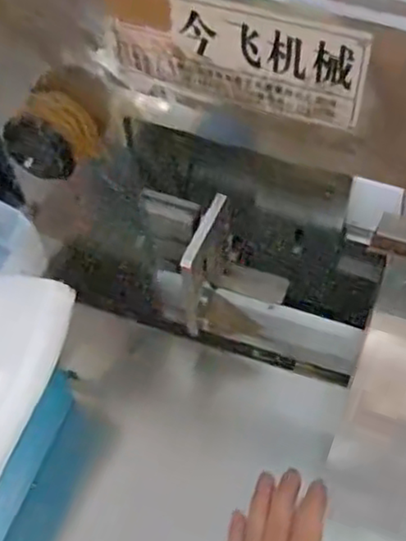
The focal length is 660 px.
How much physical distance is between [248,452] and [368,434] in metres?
0.107

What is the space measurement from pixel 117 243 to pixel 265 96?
0.716ft

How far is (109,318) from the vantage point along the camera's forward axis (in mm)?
567

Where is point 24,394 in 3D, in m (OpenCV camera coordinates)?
(-0.117, 0.084, 0.440)

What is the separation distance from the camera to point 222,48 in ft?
1.225

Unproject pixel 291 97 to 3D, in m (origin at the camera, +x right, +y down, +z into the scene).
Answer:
(0.051, -0.096, 0.379)

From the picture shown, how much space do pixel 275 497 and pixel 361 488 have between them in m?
0.090

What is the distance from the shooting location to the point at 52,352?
0.450m

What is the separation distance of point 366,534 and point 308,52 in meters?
0.347

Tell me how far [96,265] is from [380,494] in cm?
29.7

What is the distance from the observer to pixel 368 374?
48.9 cm

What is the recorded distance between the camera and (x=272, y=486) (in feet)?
1.450

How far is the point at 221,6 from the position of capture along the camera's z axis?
0.357 metres

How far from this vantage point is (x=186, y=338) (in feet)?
1.938

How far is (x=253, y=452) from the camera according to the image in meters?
0.537

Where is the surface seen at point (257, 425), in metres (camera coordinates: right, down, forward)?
(0.048, 0.133, 0.547)

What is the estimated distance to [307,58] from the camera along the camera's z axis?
0.357 meters
